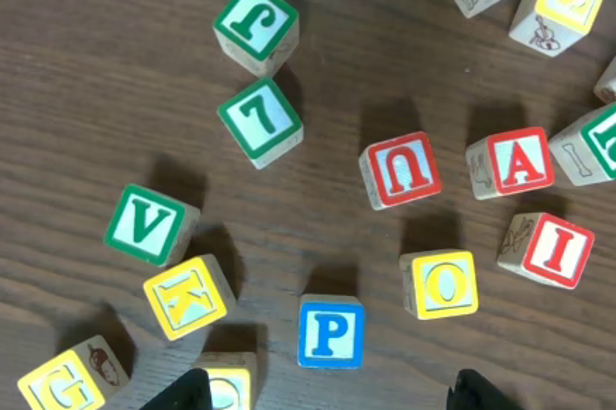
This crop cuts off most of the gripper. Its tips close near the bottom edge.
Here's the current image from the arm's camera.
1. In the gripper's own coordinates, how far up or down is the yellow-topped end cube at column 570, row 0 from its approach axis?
3.0in up
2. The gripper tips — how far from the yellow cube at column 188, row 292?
5.1in
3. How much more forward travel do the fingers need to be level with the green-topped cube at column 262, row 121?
5.6in
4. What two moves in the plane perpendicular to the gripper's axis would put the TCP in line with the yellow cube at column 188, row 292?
2.5in left and 1.7in down
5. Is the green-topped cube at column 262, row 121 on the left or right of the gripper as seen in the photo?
Left
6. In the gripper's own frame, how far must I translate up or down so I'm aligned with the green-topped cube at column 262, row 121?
1.0in up
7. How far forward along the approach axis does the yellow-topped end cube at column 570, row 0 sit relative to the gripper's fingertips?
7.0in
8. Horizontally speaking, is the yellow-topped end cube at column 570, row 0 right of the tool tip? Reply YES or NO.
YES
